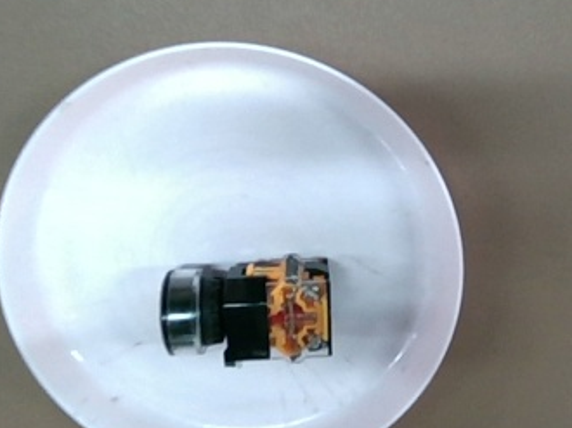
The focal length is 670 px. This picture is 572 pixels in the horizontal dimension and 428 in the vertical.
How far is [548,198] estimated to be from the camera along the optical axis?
0.269 m

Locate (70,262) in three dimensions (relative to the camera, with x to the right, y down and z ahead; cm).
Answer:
(-8.9, 2.0, 28.8)

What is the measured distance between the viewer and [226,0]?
25.9cm

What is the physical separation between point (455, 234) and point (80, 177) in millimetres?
151

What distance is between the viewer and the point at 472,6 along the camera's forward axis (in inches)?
9.92

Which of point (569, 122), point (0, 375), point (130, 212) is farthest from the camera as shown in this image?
point (0, 375)

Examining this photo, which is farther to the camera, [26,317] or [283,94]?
[26,317]

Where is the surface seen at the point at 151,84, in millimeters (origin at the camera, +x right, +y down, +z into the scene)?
(-50, -49, 261)

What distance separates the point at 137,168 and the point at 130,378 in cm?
9.4

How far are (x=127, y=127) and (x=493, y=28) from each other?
0.484 feet

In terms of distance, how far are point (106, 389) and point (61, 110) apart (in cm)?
12.3

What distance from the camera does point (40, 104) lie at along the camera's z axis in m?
0.275

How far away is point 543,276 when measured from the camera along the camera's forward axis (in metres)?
0.278

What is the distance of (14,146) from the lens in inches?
11.03

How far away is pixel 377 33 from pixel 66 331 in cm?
17.9

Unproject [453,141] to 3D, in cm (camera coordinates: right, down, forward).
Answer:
(6.7, -2.9, 26.6)

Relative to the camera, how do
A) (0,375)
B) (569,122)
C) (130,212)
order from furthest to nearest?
(0,375)
(130,212)
(569,122)

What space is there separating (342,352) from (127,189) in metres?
0.114

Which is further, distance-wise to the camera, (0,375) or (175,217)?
(0,375)

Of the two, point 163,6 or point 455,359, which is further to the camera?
point 455,359

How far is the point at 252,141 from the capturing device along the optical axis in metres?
0.270

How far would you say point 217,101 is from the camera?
0.265 m

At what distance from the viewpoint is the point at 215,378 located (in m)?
0.300
